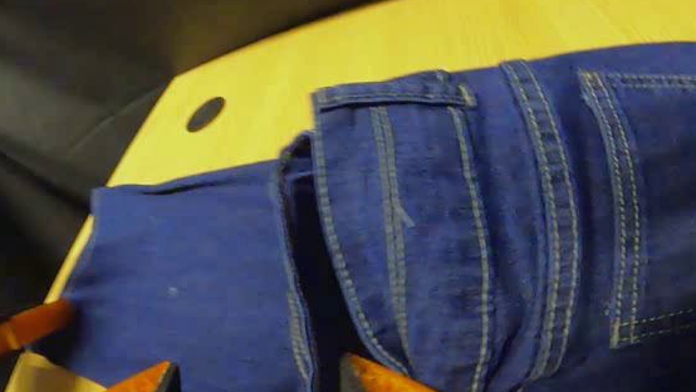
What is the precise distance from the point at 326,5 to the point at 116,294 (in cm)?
41.2

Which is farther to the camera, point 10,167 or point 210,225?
point 10,167

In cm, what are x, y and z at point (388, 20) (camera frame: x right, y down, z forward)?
(5.0, -20.2, 38.0)

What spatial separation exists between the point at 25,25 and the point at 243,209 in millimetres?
509

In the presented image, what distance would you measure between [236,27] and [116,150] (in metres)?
0.386

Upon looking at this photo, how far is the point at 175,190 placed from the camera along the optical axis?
317 mm

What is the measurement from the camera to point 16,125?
582 millimetres

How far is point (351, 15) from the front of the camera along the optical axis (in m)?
0.420

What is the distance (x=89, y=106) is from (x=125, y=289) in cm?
47.6

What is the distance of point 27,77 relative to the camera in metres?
0.492

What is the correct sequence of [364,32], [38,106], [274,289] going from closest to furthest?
[274,289] → [364,32] → [38,106]

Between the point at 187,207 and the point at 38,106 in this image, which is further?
the point at 38,106

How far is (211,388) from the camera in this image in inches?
7.73

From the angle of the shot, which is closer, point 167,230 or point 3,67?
point 167,230

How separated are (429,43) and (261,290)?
26.5 centimetres

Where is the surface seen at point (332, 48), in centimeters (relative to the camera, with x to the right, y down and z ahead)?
(-1.0, -17.1, 38.8)

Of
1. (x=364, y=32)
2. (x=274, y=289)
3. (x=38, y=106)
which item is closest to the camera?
(x=274, y=289)

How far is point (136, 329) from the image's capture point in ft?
0.812

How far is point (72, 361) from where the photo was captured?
0.257 meters

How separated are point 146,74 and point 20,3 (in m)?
0.244

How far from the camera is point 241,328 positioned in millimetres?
221

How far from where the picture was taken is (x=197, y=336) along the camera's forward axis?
0.225 metres

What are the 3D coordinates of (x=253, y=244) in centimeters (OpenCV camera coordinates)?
(-6.1, 3.6, 25.7)
